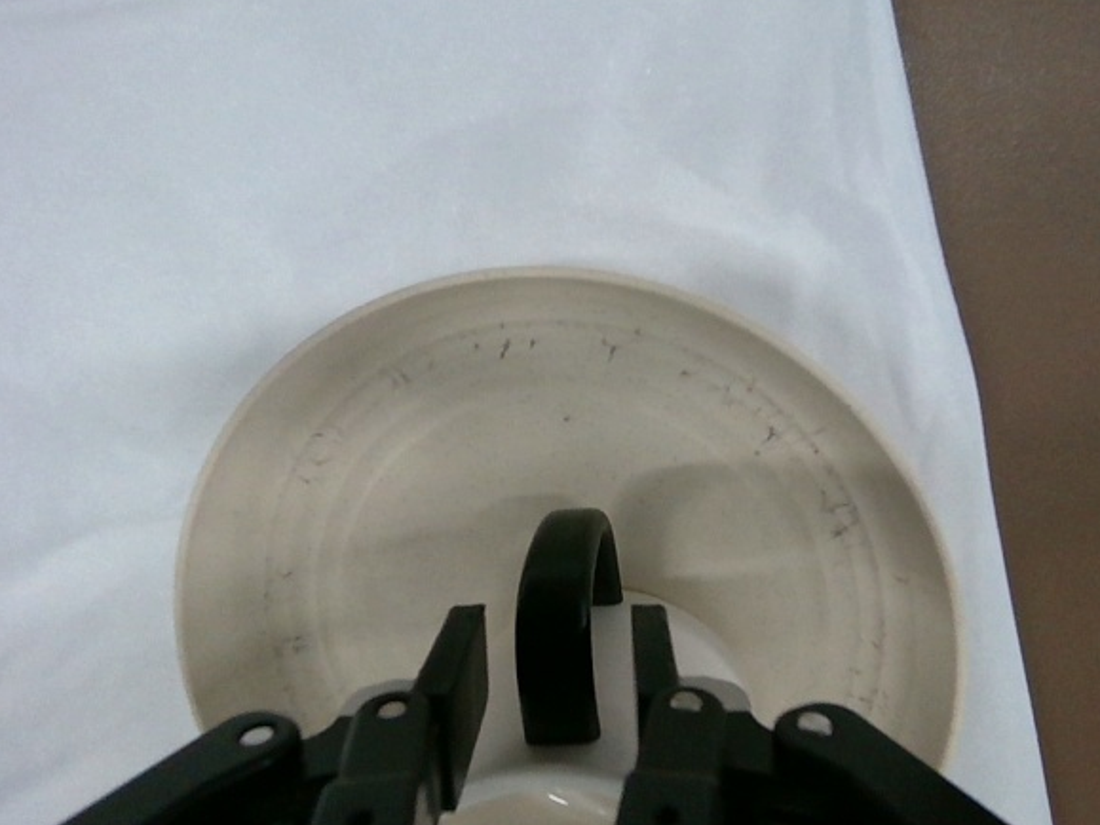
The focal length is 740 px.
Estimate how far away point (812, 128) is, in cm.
20.0
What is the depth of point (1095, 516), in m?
0.213
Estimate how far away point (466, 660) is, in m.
0.137
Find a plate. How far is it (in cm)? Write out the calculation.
Pixel: (379, 487)
Edges: (198, 487), (931, 525)
Size in pixels = sqrt((931 - 198)^2 + (525 - 487)^2) = 734 px
True size: about 21.4 cm
Depth = focal length * true size / size in pixels = 740 * 21.4 / 734 = 21.6 cm
